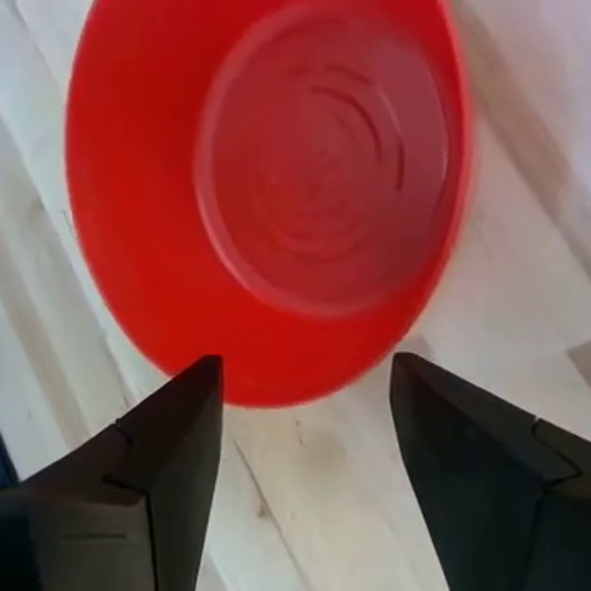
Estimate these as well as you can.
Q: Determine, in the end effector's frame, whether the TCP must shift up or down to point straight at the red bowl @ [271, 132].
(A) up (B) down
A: A
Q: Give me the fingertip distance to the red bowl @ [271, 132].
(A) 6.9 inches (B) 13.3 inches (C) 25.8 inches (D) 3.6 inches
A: D
